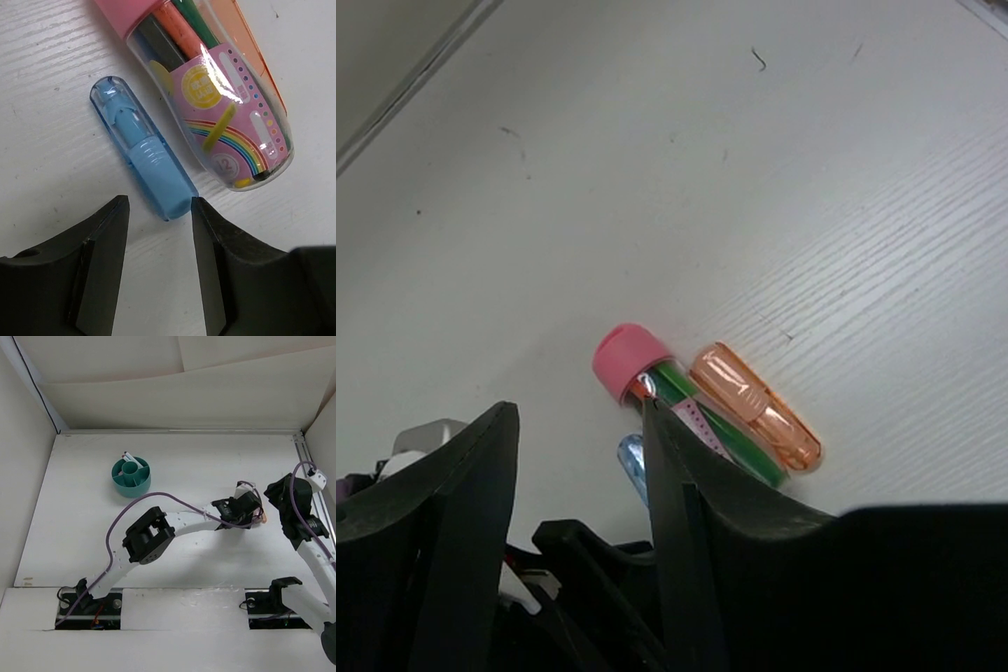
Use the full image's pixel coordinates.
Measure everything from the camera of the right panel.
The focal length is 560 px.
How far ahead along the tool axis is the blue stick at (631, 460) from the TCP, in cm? That'd be 7.3 centimeters.
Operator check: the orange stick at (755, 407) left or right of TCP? The answer is right.
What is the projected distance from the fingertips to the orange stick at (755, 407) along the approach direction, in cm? The orange stick at (755, 407) is 8.3 centimeters ahead.
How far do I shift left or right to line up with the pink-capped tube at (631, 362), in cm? Best guess: 2.4 centimeters right.
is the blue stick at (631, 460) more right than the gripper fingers Yes
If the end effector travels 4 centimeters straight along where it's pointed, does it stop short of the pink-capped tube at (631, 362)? Yes
